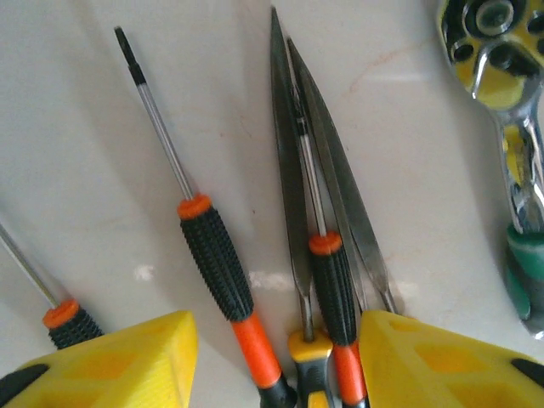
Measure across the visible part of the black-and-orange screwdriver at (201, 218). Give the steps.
Real size ≈ 1.2 cm
Edge pixels: (181, 227), (216, 212)
Size in the image = √((216 - 181)² + (227 - 212)²) = 38 px
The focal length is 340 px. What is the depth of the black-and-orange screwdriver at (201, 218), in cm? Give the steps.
Distance from the camera = focal length · real size / size in the image = 340 · 1.2 / 38 = 10.7 cm
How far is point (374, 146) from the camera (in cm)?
11.1
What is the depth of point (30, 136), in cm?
9.7
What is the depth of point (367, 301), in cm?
13.3
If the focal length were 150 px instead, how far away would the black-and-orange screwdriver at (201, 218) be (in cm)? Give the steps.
Distance from the camera = focal length · real size / size in the image = 150 · 1.2 / 38 = 4.7 cm
